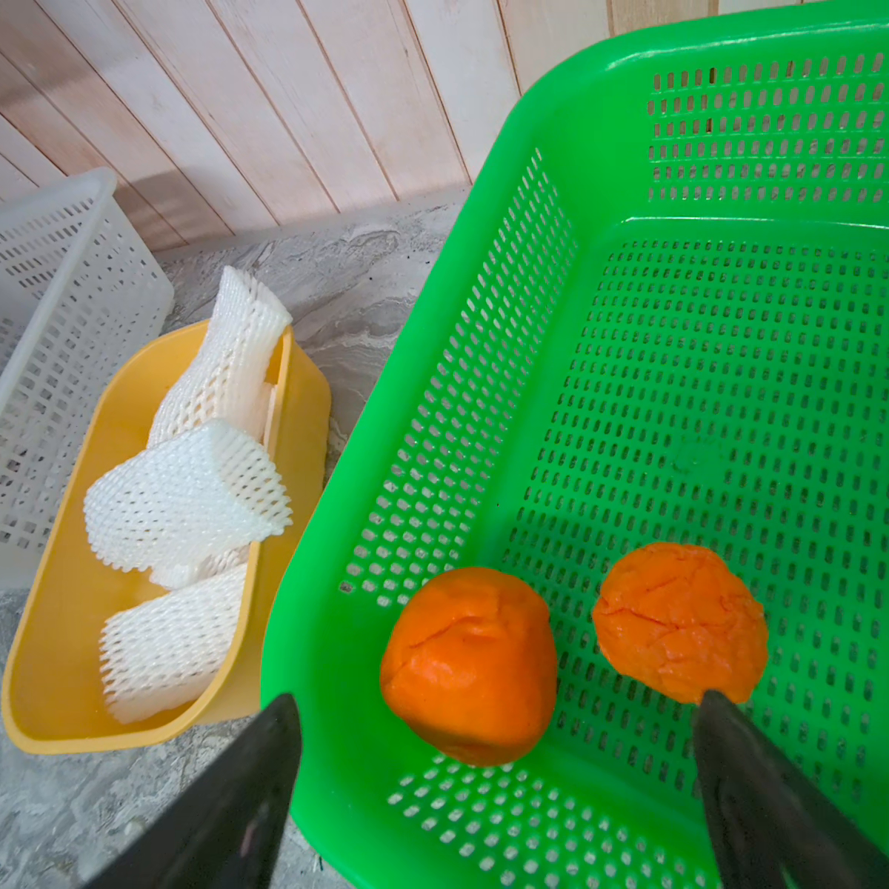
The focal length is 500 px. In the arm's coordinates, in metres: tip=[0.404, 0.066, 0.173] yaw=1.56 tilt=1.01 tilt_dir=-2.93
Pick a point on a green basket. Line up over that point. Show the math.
Green basket: pixel (782, 124)
Spot straight below the gripper: (616, 732)
Error right in the picture ≈ 0.120 m
Error up in the picture ≈ 0.260 m
Picture right, in the arm's axes = (cos(yaw), sin(yaw)) = (cos(1.56), sin(1.56)) = (0.011, 1.000)
Picture up, in the arm's axes = (-sin(yaw), cos(yaw)) = (-1.000, 0.011)
Move = error right · picture right + error up · picture up = 0.120 · (0.011, 1.000) + 0.260 · (-1.000, 0.011) = (-0.259, 0.123) m
New position = tip + move = (0.404, 0.066) + (-0.259, 0.123) = (0.145, 0.189) m
Distance to move = √((-0.259)² + 0.123²) = 0.287 m
Lined up already (within 0.02 m)? 0.287 ≥ 0.02, so no
